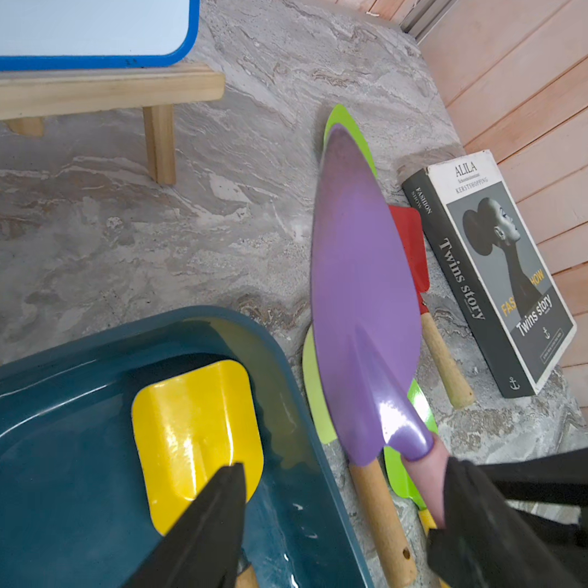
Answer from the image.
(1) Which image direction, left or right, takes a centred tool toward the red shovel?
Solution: Right.
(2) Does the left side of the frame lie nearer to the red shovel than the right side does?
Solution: No.
